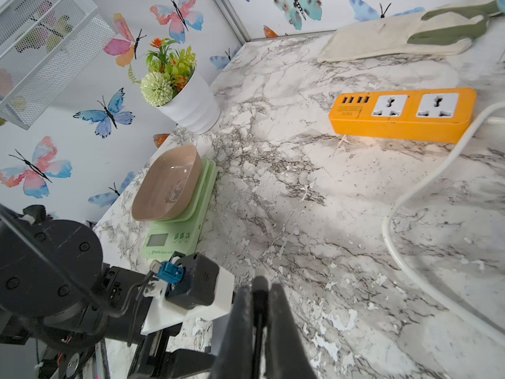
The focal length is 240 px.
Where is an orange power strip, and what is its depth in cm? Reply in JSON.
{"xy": [401, 117], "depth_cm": 28.2}
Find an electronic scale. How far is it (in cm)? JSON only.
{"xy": [178, 233], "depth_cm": 41.0}
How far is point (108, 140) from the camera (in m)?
0.69
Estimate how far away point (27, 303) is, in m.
0.13
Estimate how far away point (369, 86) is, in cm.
37.9
